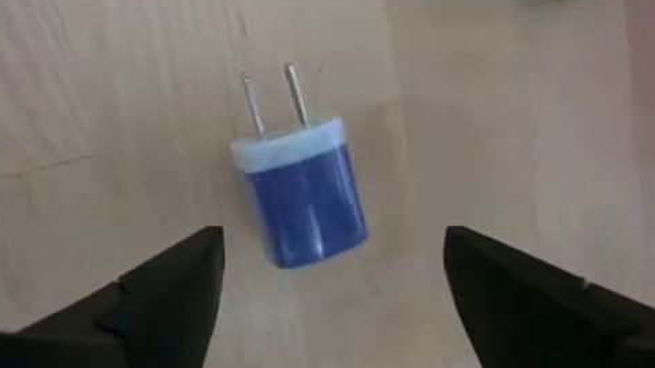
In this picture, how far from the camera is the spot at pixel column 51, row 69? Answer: approximately 113 mm
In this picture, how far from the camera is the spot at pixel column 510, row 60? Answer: approximately 156 mm
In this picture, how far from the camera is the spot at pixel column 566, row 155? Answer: approximately 168 mm
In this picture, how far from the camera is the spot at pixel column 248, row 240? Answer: approximately 136 mm
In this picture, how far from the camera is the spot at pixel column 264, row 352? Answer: approximately 143 mm
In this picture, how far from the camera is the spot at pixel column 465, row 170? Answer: approximately 156 mm
